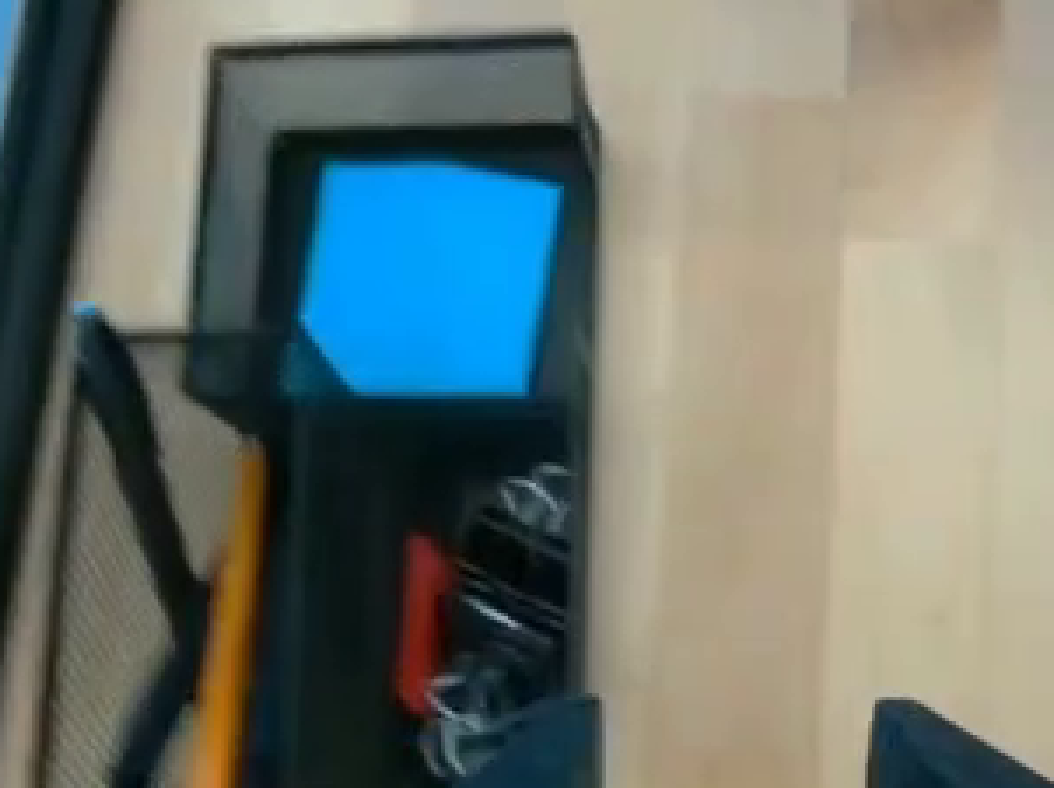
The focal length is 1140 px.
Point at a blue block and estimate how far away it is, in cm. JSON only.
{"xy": [432, 271], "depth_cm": 33.4}
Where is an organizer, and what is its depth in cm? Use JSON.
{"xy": [313, 509], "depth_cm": 27.6}
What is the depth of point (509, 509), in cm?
31.3
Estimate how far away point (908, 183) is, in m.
0.344
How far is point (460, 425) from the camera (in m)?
0.313
